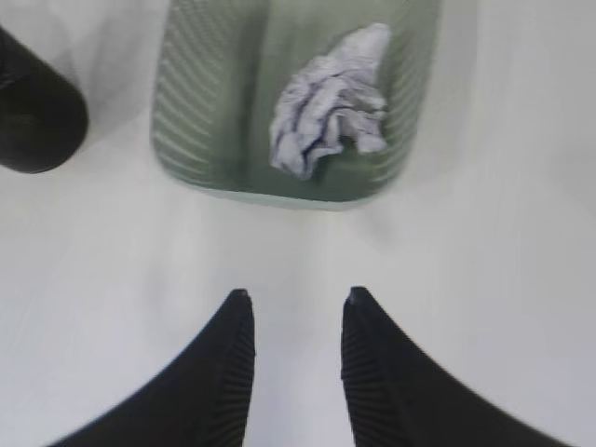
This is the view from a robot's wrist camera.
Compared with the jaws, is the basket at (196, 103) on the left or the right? That's left.
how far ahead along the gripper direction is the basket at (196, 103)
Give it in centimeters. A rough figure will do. About 21 centimeters along the axis.
